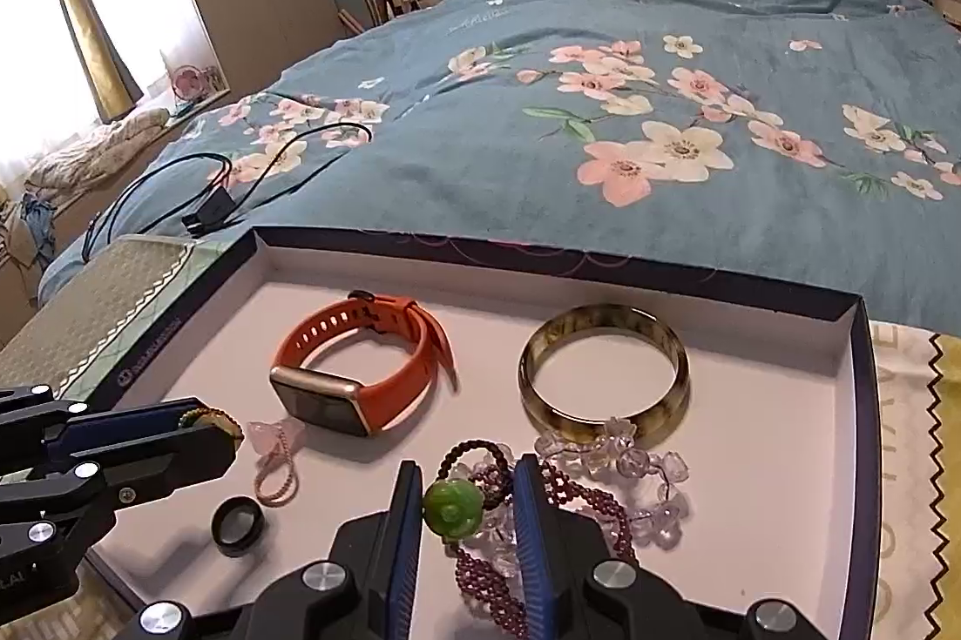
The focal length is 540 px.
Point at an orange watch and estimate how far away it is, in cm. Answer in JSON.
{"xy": [341, 404], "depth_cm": 18.7}
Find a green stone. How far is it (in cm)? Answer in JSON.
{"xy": [453, 506], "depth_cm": 12.1}
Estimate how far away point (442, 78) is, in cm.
77.6
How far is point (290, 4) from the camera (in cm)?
221.6
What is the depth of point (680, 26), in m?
0.70
